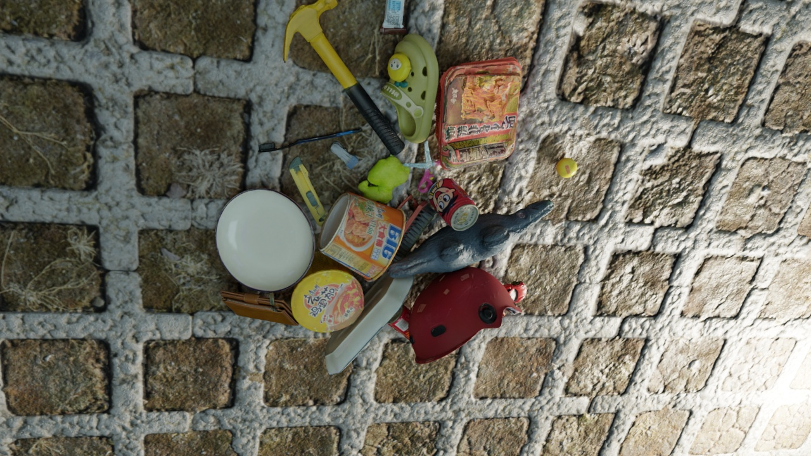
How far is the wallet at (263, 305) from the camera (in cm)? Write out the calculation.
Opposite edges: (222, 297), (291, 311)
True span parallel to the image plane ≈ 13.3 cm
Span in the image = √((291 - 222)² + (311 - 297)²) = 70 px
Focal length ≈ 580 px
Depth = focal length · true span / span in the image = 580 · 13.3 / 70 = 110.2 cm
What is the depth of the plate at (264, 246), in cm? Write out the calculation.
Opposite edges: (264, 189), (264, 291)
True span parallel to the image plane ≈ 18.7 cm
Span in the image = 291 - 189 = 102 px
Depth = focal length · true span / span in the image = 580 · 18.7 / 102 = 106.3 cm
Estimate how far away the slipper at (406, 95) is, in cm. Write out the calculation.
Opposite edges: (420, 35), (403, 136)
True span parallel to the image plane ≈ 17.6 cm
Span in the image = √((420 - 403)² + (136 - 35)²) = 102 px
Depth = focal length · true span / span in the image = 580 · 17.6 / 102 = 100.1 cm
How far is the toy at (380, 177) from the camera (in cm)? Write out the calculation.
Opposite edges: (396, 157), (364, 196)
True span parallel to the image plane ≈ 9.5 cm
Span in the image = √((396 - 364)² + (196 - 157)²) = 50 px
Depth = focal length · true span / span in the image = 580 · 9.5 / 50 = 110.2 cm
